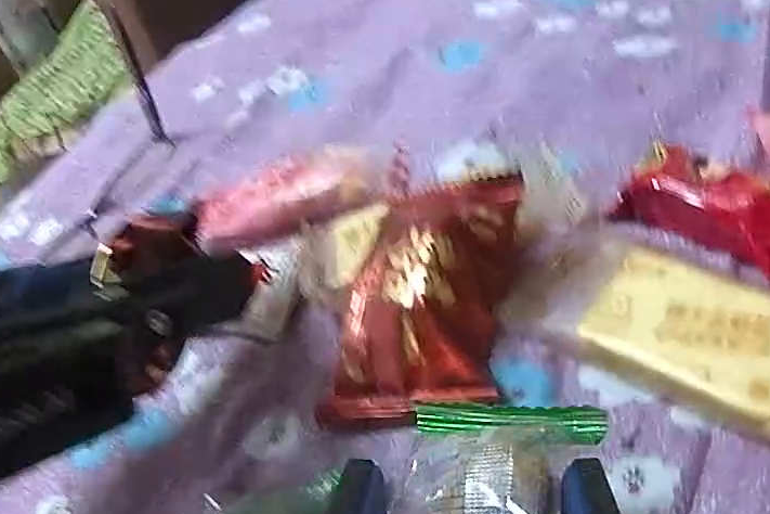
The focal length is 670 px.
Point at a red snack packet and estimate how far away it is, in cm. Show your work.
Pixel: (433, 281)
Edge pixels: (350, 288), (494, 309)
Span in pixels = sqrt((494 - 350)^2 + (309 - 288)^2) = 146 px
Real span ≈ 4.2 cm
Depth = focal length * real span / span in pixels = 670 * 4.2 / 146 = 19.3 cm
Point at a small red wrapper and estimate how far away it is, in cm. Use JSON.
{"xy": [722, 207], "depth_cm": 17.4}
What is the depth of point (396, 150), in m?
0.268
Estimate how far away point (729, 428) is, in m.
0.150
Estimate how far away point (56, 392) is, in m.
0.097
